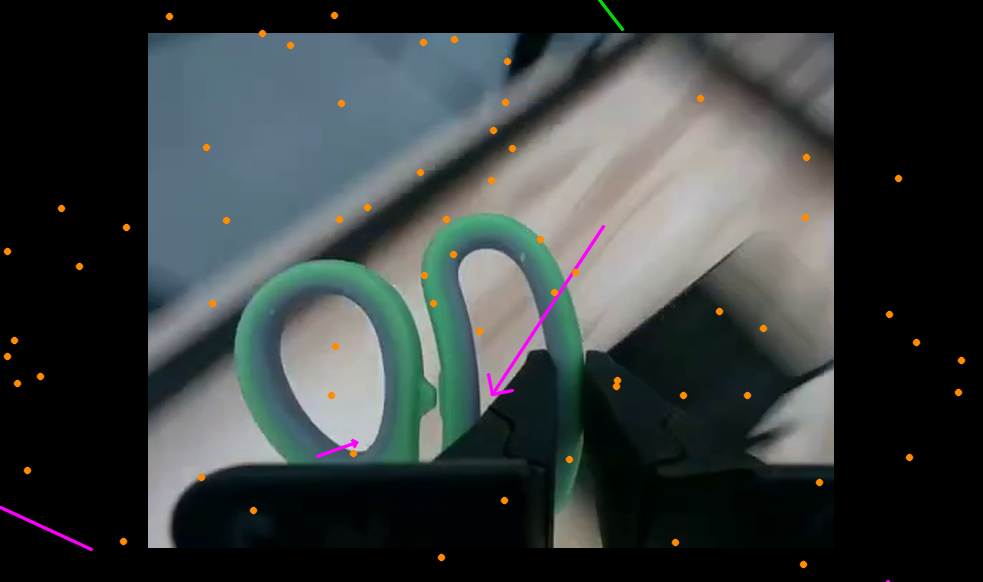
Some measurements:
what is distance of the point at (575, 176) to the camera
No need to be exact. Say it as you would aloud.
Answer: Four hundred fifteen millimetres.
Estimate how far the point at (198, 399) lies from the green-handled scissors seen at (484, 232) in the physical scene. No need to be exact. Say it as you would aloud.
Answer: Two hundred forty-two millimetres.
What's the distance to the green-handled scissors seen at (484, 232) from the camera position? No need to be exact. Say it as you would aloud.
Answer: One hundred six millimetres.
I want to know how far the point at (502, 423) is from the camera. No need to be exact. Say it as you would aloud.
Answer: Seventy millimetres.
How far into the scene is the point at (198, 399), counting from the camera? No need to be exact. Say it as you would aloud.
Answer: Two hundred seventy millimetres.
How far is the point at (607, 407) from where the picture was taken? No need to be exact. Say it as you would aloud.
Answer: Seventy-five millimetres.
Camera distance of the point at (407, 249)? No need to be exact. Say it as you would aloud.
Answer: Three hundred forty-five millimetres.
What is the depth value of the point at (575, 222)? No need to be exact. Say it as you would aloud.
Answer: Three hundred ninety millimetres.
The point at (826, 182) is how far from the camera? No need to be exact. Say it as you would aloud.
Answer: Four hundred eighty-five millimetres.
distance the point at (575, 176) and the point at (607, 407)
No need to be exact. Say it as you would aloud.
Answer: Three hundred sixty-six millimetres.
